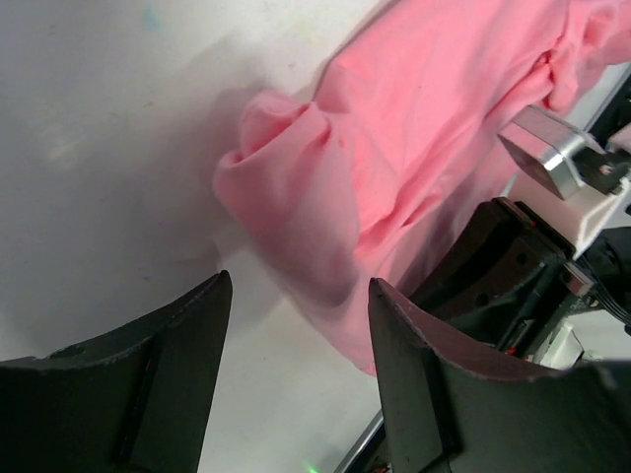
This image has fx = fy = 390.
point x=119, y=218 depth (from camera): 12cm
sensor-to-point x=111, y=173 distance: 11cm
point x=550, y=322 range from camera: 23cm
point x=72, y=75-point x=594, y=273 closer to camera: point x=72, y=75
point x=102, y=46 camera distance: 10cm
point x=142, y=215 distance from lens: 12cm
